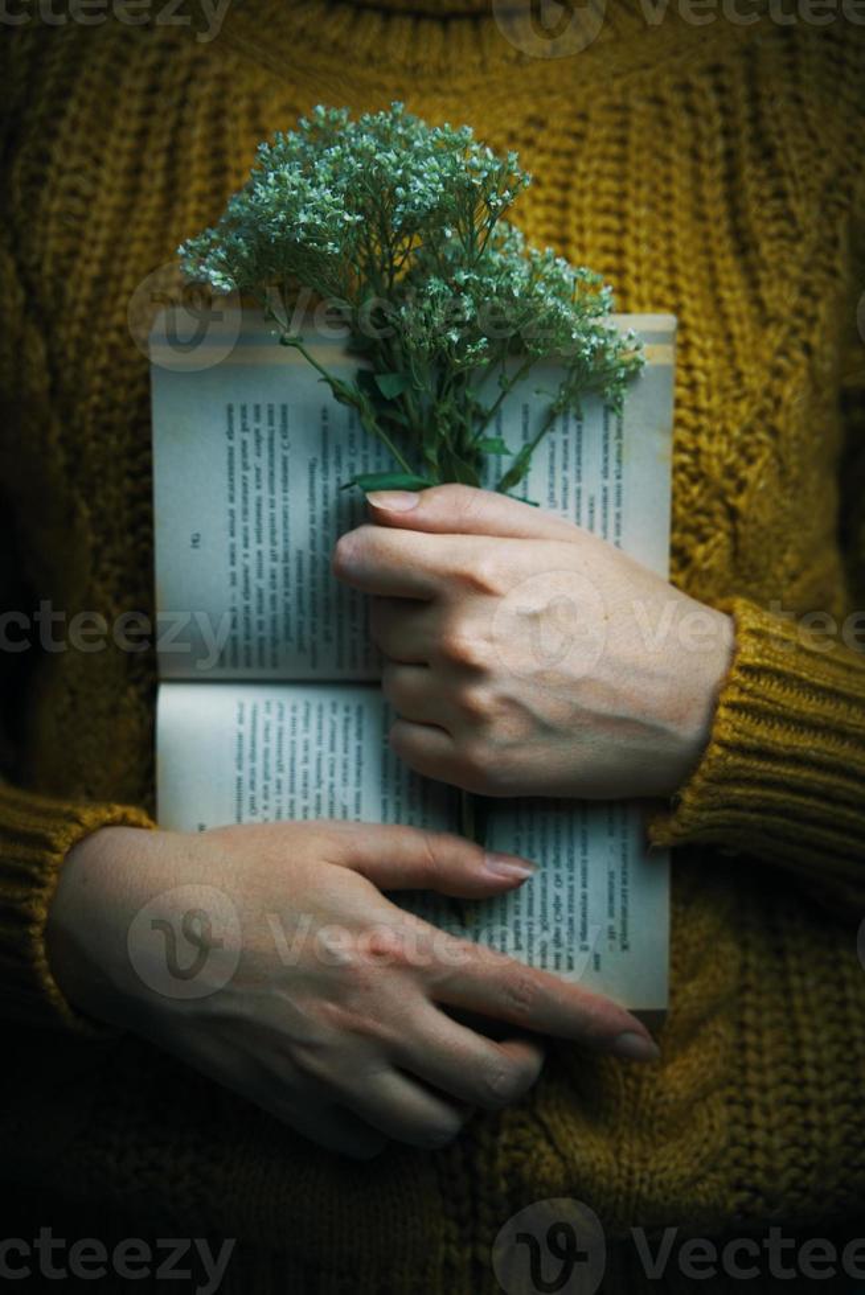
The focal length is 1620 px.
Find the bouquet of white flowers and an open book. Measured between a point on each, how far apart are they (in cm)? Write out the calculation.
Bouquet of white flowers: at (417, 286), depth ≈ 44.7 cm
Open book: at (320, 660), depth ≈ 49.0 cm
Difference across the image ≈ 10.8 cm
Depth difference = 49.0 − 44.7 = 4.3 cm
Straight-line distance = √(difference across the image² + depth difference²) = √(10.8² + 4.3²) = 11.6 cm
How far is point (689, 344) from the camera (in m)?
0.484
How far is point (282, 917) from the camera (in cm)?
45.8
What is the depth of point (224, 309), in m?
0.479
